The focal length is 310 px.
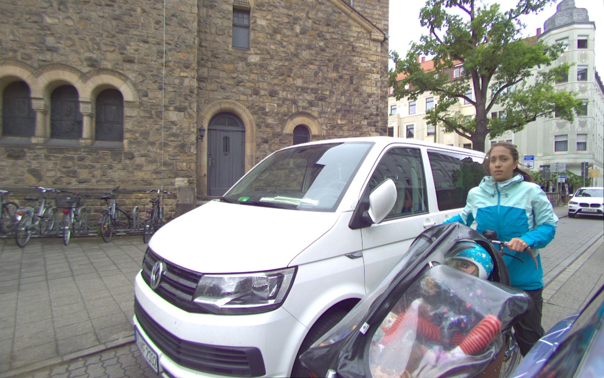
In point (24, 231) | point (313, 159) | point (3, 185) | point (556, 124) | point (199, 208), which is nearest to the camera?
point (199, 208)

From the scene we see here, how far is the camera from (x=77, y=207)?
669cm

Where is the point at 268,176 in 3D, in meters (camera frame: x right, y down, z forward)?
(-0.32, -0.09, 3.44)

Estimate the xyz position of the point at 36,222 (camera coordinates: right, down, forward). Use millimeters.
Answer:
(-5676, 782, 6778)

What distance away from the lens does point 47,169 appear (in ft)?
26.0

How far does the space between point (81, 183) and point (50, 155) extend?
95 centimetres

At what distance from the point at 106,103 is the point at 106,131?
2.50ft

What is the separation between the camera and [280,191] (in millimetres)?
2963

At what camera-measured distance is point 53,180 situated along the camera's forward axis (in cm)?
797

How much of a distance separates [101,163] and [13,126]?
2.32 meters

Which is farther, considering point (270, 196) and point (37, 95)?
point (37, 95)

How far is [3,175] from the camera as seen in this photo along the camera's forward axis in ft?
25.2

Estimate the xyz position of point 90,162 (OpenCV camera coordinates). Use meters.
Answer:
(-5.44, -0.59, 8.19)

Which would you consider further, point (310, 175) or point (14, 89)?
point (14, 89)

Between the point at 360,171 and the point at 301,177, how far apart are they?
195 cm

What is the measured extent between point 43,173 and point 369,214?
8.55m

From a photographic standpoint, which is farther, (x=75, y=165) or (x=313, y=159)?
(x=75, y=165)

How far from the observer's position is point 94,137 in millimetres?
8561

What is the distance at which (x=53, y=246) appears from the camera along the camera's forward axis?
6.45m

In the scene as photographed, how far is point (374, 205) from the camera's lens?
3.17 meters

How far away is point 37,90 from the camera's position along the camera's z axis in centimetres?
786

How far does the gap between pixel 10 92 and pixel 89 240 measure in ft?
14.6

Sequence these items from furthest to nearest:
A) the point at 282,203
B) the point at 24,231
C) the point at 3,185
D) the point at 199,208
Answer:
the point at 3,185
the point at 24,231
the point at 199,208
the point at 282,203
